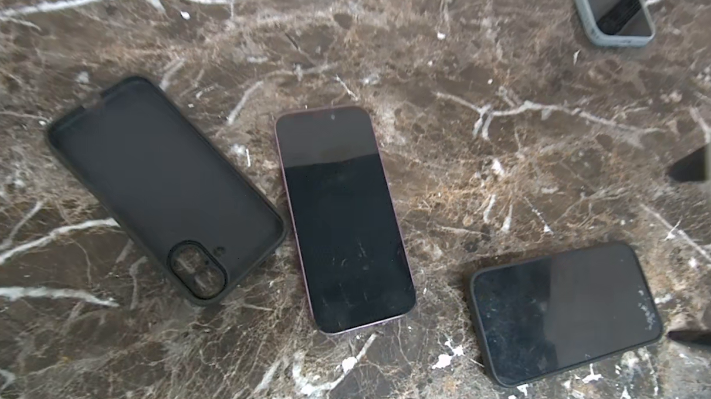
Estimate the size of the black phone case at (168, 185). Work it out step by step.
Actual span ≈ 14.8 cm
Endpoints: (90, 102), (248, 271)
Span in the image = √((248 − 90)² + (271 − 102)²) = 231 px
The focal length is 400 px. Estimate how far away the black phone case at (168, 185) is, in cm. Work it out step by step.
Distance from the camera = focal length × actual span / span in the image = 400 × 14.8 / 231 = 25.6 cm
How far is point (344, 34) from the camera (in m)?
0.322
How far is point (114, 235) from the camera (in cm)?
24.1
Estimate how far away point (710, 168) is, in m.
0.151
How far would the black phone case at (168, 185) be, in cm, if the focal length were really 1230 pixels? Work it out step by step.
Distance from the camera = focal length × actual span / span in the image = 1230 × 14.8 / 231 = 78.8 cm
